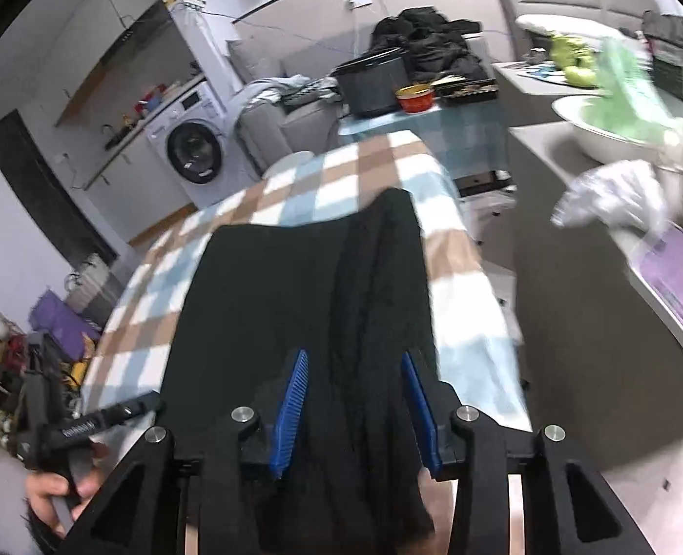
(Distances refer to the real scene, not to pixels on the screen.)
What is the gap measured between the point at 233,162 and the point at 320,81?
94.4 cm

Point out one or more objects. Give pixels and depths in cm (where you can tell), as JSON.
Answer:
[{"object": "washing machine", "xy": [194, 153], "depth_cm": 211.7}, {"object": "grey counter", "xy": [560, 251], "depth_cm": 26.7}, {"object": "white bowl", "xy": [609, 129]}, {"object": "garment", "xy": [301, 299], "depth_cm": 31.3}, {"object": "dark pot", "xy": [374, 85], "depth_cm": 90.5}]

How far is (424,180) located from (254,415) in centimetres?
39.3

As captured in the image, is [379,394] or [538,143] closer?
[379,394]

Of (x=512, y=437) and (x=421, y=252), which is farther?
(x=421, y=252)

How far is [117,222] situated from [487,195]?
10.640 feet

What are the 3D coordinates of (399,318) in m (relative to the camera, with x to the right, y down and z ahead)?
(0.048, 0.034, 0.245)

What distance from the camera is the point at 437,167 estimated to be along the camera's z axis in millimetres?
418

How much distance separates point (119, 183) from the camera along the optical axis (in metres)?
2.168

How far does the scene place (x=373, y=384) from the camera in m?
0.212

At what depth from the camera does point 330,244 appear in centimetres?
35.3

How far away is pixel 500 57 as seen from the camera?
1.608m

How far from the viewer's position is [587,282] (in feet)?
0.702

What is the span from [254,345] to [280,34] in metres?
2.353

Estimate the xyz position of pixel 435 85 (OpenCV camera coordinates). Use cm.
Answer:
(33.1, -69.8, 88.6)

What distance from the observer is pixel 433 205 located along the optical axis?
1.148 ft

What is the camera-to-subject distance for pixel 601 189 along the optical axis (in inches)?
6.29

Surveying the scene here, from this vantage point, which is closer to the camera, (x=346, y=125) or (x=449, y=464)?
(x=449, y=464)
